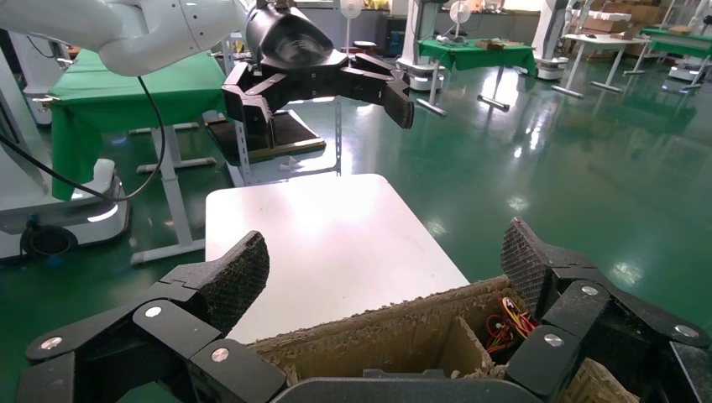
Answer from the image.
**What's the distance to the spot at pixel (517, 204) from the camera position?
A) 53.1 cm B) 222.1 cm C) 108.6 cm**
B)

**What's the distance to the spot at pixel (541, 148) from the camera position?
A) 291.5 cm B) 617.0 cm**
A)

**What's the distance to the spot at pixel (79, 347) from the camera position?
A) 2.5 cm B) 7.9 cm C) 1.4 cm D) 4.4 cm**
B)

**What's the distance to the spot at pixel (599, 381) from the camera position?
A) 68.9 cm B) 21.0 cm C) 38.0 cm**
C)

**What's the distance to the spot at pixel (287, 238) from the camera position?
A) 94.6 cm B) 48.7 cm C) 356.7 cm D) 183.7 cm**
A)

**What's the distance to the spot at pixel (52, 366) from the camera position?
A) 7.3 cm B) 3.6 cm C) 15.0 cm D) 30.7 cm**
A)

